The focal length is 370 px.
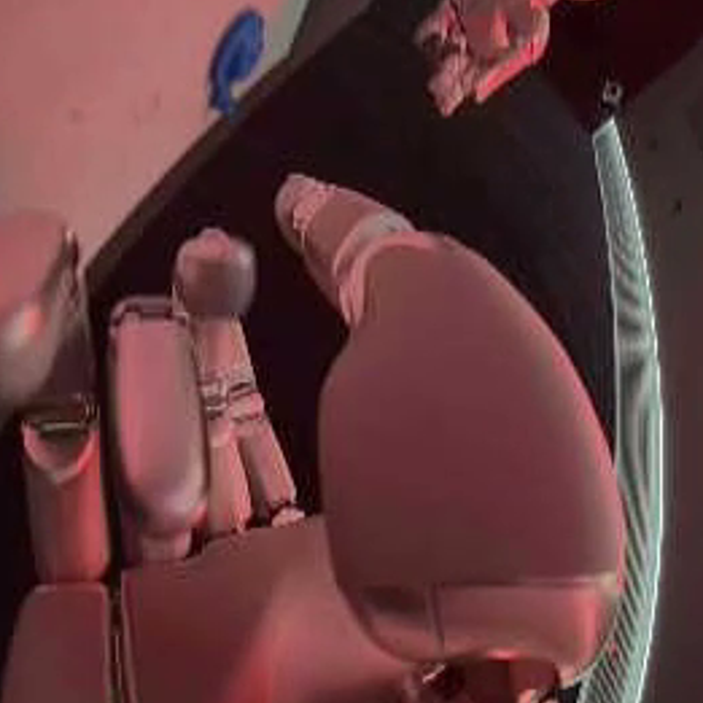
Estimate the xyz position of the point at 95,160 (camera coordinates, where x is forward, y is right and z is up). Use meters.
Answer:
(0.170, -0.153, 0.091)

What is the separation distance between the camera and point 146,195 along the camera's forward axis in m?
0.289

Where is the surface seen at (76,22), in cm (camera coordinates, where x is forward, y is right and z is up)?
(9.5, -11.1, 10.8)

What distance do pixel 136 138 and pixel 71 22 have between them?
0.372 feet

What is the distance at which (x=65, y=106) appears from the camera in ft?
0.393

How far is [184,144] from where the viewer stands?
11.18 inches

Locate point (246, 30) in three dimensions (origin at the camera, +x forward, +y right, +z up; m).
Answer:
(0.226, -0.077, 0.198)

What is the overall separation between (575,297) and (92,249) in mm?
1828

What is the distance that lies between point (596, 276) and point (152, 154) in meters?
2.216

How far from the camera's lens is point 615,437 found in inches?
63.28

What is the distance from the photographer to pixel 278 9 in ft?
0.910

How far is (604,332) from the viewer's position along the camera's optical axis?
5.636 feet

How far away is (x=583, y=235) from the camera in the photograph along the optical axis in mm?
1794

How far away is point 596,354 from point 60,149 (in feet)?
6.586

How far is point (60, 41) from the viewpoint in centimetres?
9.4

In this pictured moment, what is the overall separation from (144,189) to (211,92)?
9.0cm

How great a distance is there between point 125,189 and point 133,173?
0.040ft

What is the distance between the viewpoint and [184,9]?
0.158 meters
